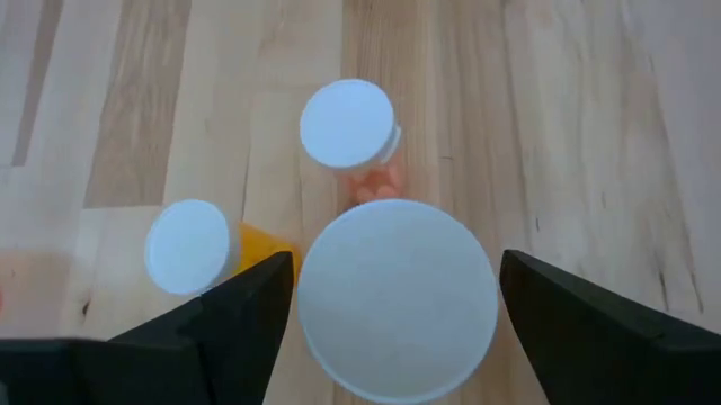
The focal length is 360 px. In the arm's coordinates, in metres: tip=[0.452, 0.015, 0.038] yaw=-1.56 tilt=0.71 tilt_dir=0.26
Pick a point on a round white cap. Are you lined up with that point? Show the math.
Round white cap: pixel (346, 118)
Where the gripper would land if it went straight down: (399, 265)
Error right in the picture ≈ -0.010 m
Error up in the picture ≈ 0.035 m
Picture right, in the arm's axes = (cos(yaw), sin(yaw)) = (cos(-1.56), sin(-1.56)) = (0.011, -1.000)
Picture up, in the arm's axes = (-sin(yaw), cos(yaw)) = (1.000, 0.011)
Move = error right × picture right + error up × picture up = -0.010 × (0.011, -1.000) + 0.035 × (1.000, 0.011) = (0.035, 0.010) m
New position = tip + move = (0.452, 0.015) + (0.035, 0.010) = (0.487, 0.025) m
Length of the move = √(0.035² + 0.010²) = 0.036 m
Lined up (within 0.02 m)? 0.036 ≥ 0.02, so no
